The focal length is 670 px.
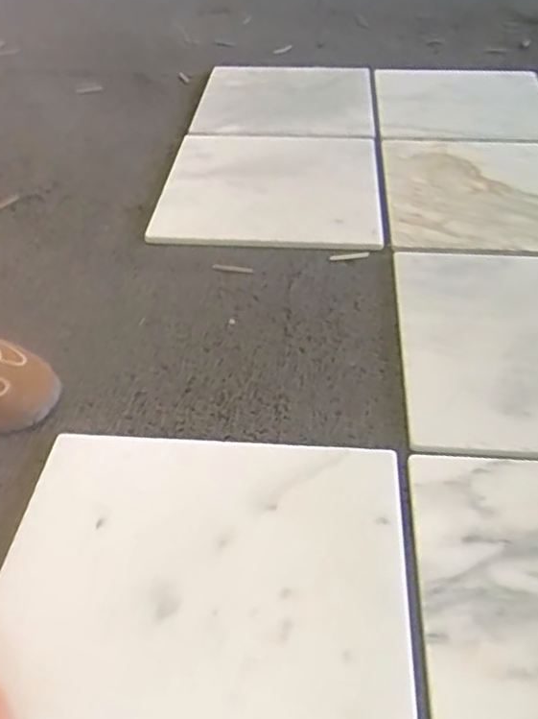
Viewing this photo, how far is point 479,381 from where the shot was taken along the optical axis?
0.652 m

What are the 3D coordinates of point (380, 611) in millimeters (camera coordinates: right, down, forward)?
(80, 181, 488)

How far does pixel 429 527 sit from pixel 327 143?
0.674 m

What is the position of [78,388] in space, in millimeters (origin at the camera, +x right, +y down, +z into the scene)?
(-186, 28, 654)

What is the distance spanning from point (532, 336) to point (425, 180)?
1.092 feet

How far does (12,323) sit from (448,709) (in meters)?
0.565

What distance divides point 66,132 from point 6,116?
12.7 centimetres

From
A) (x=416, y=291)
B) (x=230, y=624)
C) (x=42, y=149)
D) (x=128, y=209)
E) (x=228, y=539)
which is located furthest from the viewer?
(x=42, y=149)

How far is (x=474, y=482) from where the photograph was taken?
22.32 inches

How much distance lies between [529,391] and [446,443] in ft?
0.364

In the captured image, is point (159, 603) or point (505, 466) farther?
point (505, 466)

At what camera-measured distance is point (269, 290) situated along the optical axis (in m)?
0.770

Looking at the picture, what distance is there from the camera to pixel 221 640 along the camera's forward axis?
475mm

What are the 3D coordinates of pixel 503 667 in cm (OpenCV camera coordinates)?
(15.7, 20.5, 45.3)

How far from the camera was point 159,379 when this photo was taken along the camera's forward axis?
670 millimetres

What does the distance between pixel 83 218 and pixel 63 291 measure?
150 mm

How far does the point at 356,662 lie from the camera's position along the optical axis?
1.507 feet

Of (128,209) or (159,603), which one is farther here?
(128,209)

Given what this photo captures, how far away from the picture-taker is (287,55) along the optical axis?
48.30 inches

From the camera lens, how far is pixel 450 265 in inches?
31.64

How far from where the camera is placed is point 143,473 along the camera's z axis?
578 mm

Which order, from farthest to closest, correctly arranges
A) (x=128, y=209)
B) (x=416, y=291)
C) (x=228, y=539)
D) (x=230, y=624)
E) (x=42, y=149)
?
(x=42, y=149), (x=128, y=209), (x=416, y=291), (x=228, y=539), (x=230, y=624)

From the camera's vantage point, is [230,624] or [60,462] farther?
[60,462]
